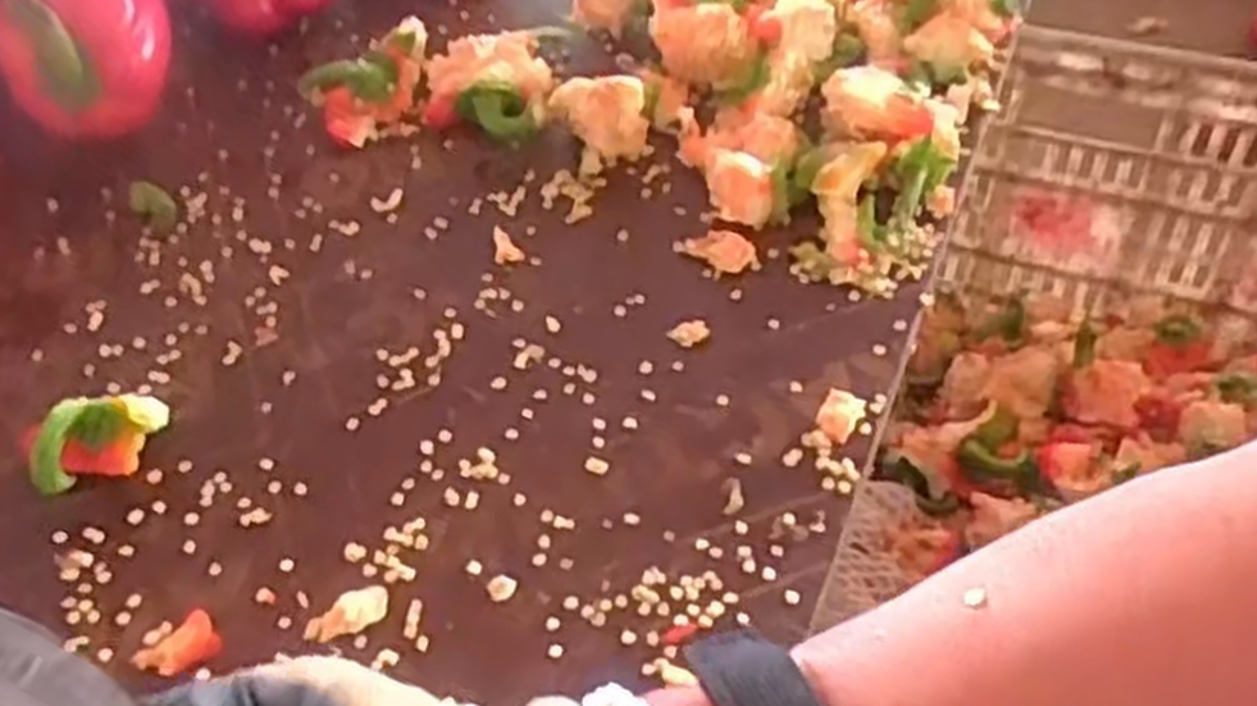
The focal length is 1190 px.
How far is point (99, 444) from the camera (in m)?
0.420
